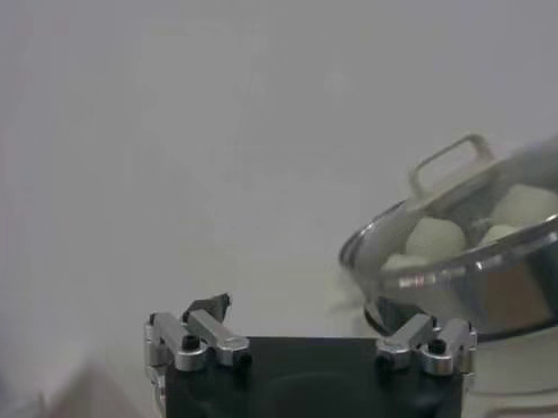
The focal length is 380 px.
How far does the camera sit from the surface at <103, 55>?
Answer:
67.7 centimeters or so.
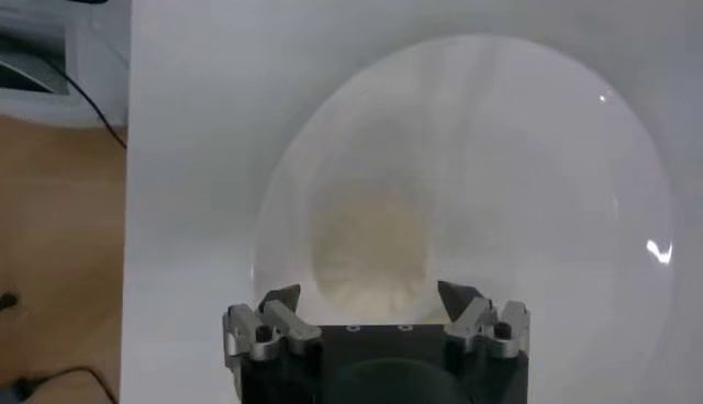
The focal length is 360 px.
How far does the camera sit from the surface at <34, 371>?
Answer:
92.3 centimeters or so.
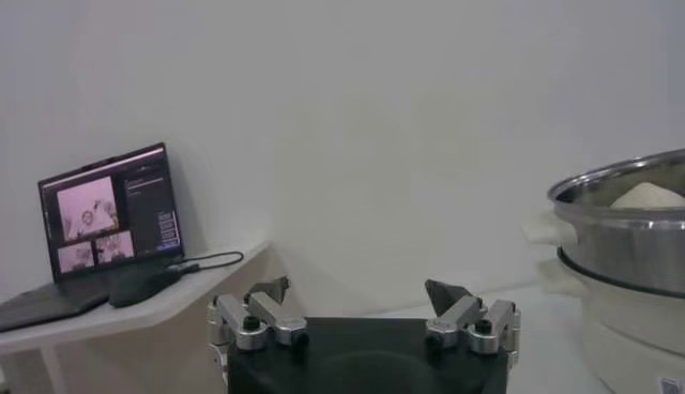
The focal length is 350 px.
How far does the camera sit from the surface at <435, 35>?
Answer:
65.6 centimeters or so.
